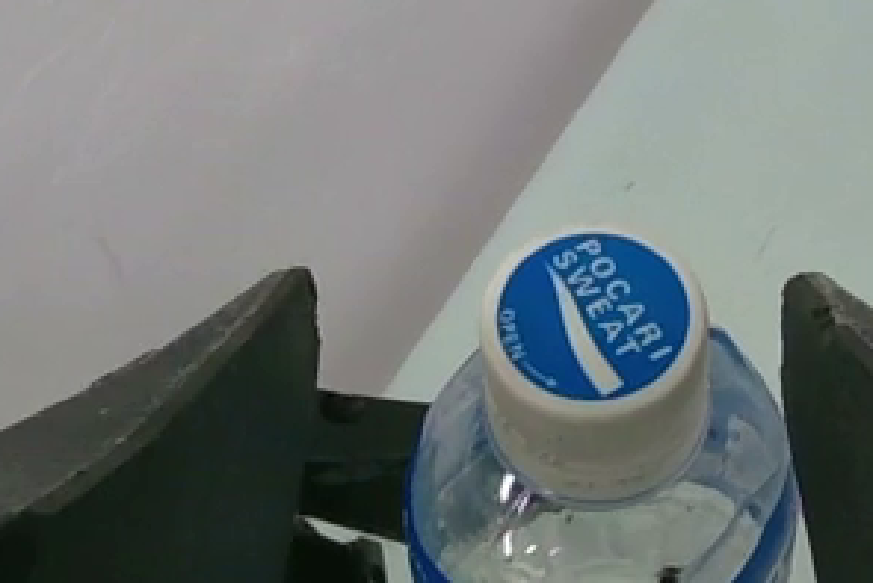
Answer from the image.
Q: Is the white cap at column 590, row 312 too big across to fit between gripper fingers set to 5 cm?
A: No.
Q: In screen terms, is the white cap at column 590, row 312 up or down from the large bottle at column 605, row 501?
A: Up.
